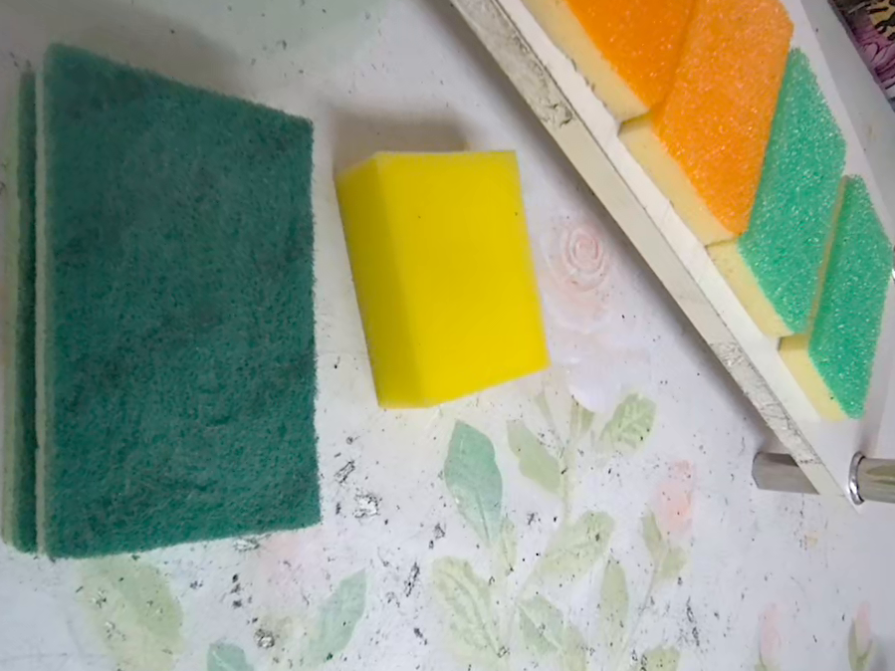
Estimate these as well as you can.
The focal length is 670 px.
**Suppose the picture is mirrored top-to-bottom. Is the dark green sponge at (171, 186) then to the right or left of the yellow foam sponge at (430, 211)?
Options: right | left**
left

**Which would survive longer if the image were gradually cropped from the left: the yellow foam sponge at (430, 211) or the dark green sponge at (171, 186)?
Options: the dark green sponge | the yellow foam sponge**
the yellow foam sponge

